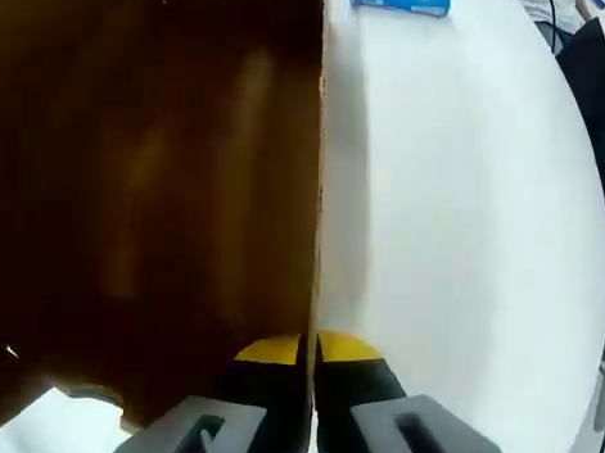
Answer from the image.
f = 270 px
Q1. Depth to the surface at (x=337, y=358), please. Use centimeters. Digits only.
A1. 8

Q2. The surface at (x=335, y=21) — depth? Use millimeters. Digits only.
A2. 195

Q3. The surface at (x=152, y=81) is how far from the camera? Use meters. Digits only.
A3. 0.17

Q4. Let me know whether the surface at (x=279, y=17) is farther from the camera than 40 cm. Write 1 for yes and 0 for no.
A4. 0

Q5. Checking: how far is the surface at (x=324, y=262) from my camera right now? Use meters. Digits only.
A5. 0.15

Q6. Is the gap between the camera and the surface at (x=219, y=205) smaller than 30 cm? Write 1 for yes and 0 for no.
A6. 1

